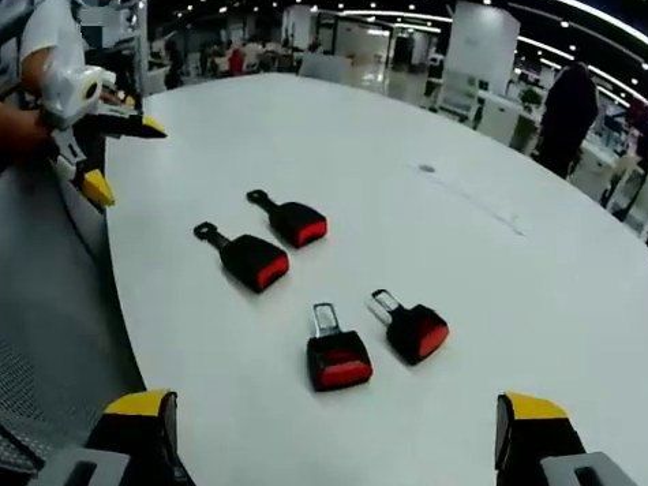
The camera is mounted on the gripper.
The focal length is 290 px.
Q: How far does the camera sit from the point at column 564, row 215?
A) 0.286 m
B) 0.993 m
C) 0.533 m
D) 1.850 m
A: C
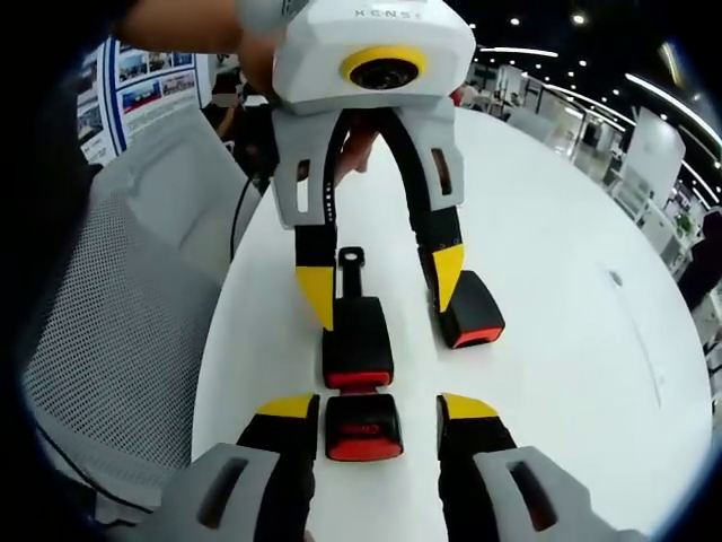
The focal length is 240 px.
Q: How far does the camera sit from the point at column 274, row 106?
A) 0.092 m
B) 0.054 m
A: A
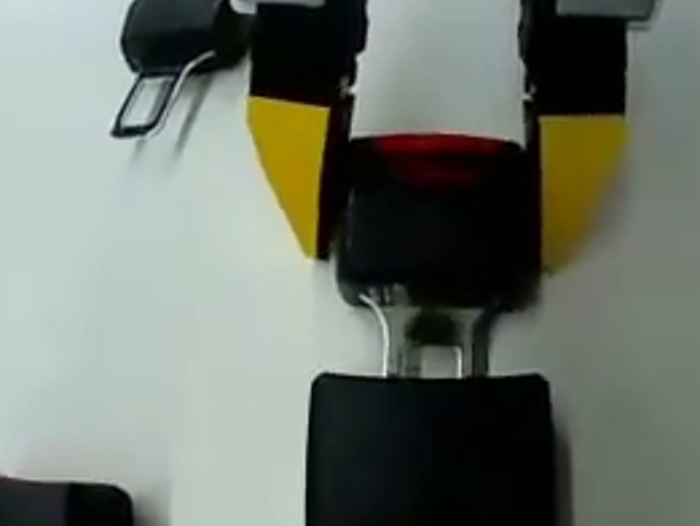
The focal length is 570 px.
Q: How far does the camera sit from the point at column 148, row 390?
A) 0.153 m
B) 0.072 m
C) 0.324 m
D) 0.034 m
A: A
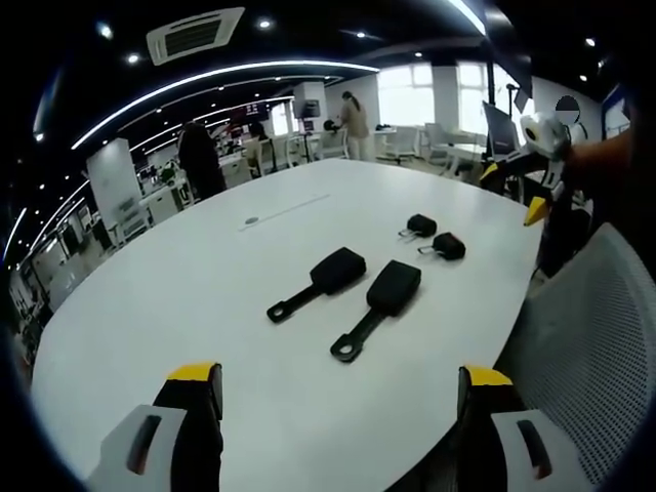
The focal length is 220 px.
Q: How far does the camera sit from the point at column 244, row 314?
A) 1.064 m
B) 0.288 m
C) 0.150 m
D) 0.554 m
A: B
